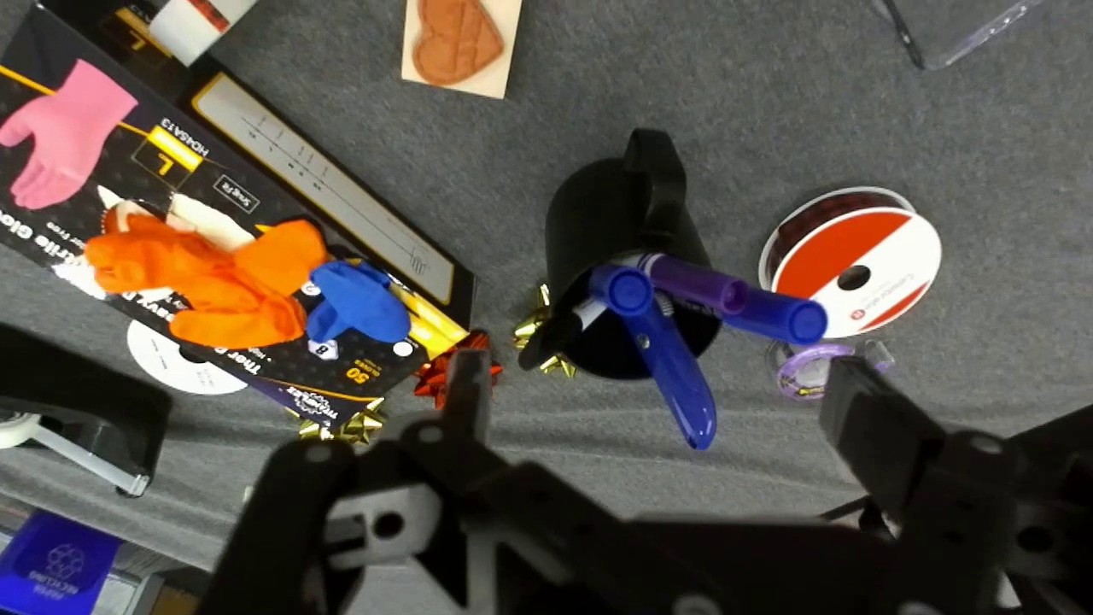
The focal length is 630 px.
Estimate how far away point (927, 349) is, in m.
0.471
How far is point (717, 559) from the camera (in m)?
0.087
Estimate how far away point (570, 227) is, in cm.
32.8
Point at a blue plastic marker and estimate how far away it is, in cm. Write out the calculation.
Position in the image: (783, 317)
Opposite edges: (744, 309), (826, 327)
Span in the image = √((826 - 744)² + (327 - 309)²) = 84 px
Physical span ≈ 2.8 cm
Distance = focal length · physical span / span in the image = 630 · 2.8 / 84 = 21.0 cm
